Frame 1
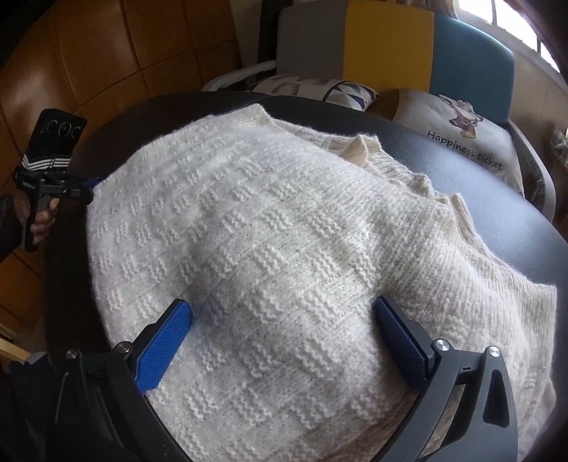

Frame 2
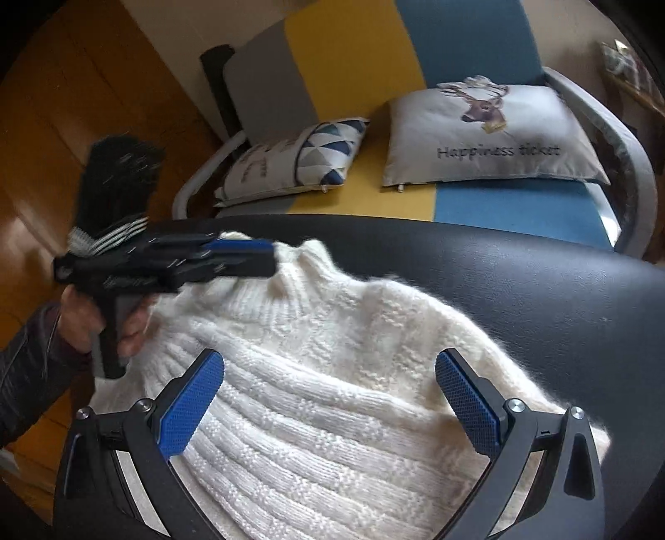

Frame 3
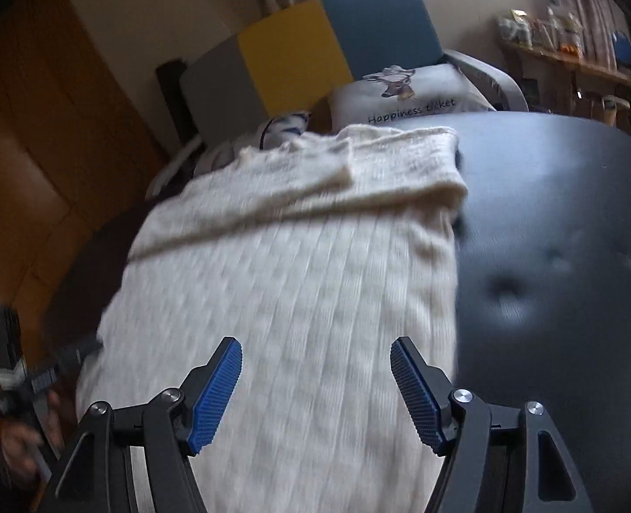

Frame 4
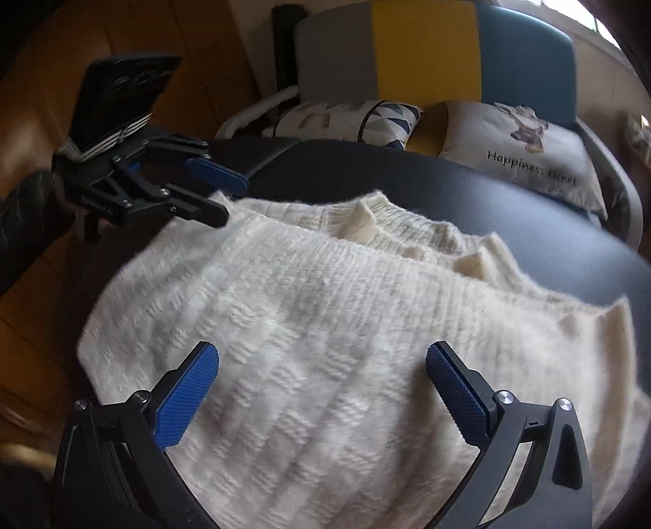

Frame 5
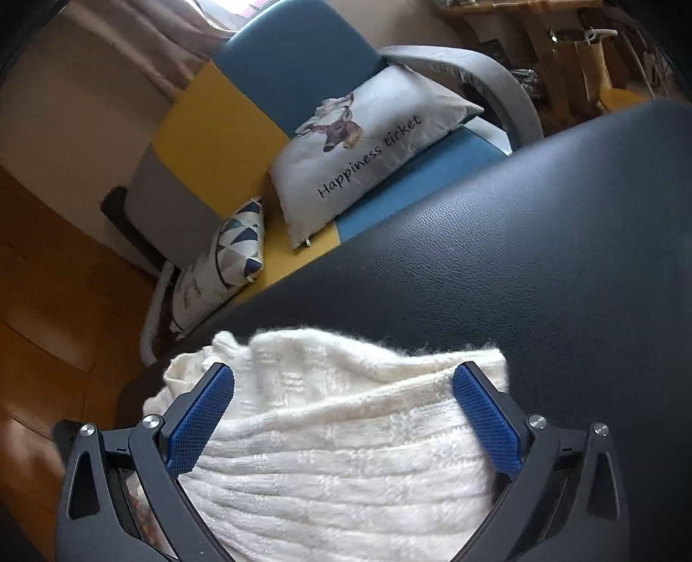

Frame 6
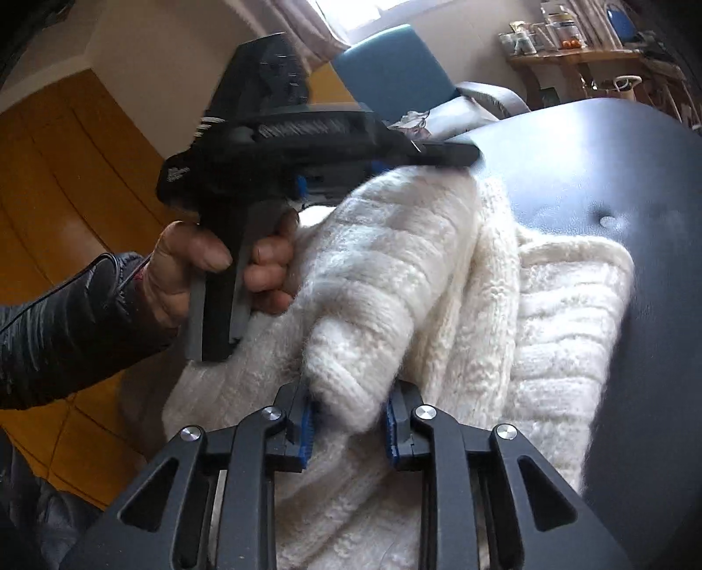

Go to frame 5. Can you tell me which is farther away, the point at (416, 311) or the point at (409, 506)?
The point at (416, 311).
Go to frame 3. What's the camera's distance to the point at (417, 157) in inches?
About 9.4 inches.
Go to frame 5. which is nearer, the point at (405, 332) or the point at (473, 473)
The point at (473, 473).
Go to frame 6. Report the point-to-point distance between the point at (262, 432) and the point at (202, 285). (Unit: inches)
About 4.4 inches.
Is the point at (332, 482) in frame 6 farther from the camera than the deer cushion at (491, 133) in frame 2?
Nope.
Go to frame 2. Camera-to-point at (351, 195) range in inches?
About 23.2 inches.
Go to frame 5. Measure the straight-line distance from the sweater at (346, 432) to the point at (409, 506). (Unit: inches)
About 1.9 inches.
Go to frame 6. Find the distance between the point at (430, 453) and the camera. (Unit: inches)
About 2.5 inches.
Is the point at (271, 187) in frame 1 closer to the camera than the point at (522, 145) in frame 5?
Yep.
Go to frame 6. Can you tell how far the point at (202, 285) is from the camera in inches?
About 5.9 inches.
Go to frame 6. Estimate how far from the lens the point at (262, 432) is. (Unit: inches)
About 2.7 inches.
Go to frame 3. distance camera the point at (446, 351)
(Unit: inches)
About 5.2 inches.
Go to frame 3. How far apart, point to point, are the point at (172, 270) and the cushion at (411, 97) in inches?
About 30.0 inches.
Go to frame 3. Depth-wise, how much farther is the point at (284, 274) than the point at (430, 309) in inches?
About 2.6 inches.
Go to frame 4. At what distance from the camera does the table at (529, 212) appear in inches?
About 7.3 inches.
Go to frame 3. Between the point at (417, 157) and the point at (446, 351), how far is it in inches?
About 7.3 inches.
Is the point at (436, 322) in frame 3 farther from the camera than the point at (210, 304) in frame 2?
Nope.
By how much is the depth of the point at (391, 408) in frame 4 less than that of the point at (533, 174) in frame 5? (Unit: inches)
1.2 inches.
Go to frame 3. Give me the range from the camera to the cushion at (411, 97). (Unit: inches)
About 26.0 inches.
